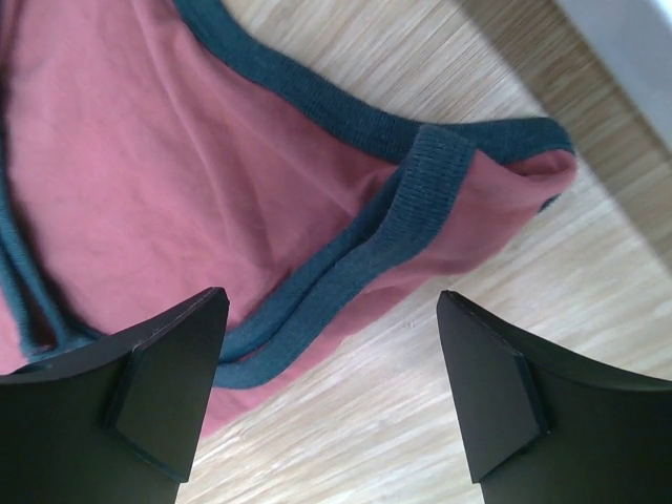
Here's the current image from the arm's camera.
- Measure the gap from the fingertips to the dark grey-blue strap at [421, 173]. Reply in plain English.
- Right now, the dark grey-blue strap at [421, 173] is 55 mm from the gripper tips.
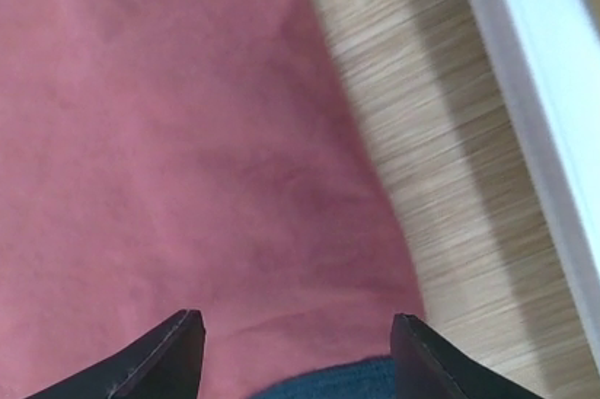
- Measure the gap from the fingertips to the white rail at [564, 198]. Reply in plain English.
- Right now, the white rail at [564, 198] is 77 mm from the gripper tips.
